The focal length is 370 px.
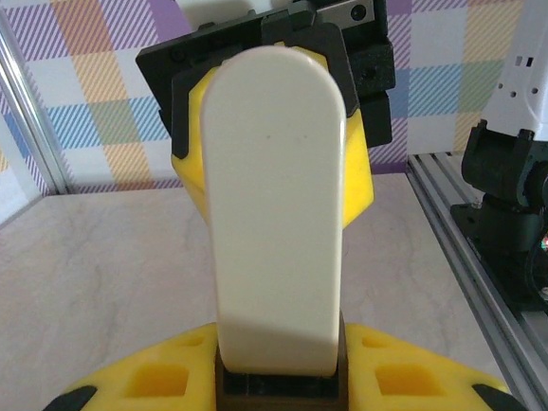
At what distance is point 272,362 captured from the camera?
0.240 ft

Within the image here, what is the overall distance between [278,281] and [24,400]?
38.8cm

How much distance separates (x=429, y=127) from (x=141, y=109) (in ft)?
1.820

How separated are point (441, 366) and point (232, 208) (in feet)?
0.162

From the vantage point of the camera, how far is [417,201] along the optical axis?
0.564 meters

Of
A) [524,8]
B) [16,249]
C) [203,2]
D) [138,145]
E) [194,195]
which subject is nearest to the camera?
[194,195]

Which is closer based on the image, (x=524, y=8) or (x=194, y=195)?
(x=194, y=195)

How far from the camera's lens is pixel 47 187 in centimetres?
79.4

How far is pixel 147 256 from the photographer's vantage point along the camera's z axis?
20.58 inches

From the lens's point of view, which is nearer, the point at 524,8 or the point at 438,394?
the point at 438,394

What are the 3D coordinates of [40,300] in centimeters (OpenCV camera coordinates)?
(-29.1, 11.8, 46.3)

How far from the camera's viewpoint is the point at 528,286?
36.9 cm

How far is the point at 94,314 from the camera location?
0.429 metres

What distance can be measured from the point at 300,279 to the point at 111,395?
38 millimetres

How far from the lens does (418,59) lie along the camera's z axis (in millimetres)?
639

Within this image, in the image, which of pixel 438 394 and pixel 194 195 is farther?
pixel 194 195

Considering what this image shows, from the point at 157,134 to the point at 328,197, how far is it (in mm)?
750

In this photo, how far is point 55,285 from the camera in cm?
48.8

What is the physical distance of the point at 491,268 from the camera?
40.2cm

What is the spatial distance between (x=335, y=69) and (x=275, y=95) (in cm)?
6.6

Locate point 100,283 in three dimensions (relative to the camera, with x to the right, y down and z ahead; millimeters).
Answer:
(-224, 101, 480)

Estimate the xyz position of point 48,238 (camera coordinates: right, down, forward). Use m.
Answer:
(-0.365, 0.053, 0.605)

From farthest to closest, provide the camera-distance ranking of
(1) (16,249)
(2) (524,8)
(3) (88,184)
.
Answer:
1. (3) (88,184)
2. (1) (16,249)
3. (2) (524,8)
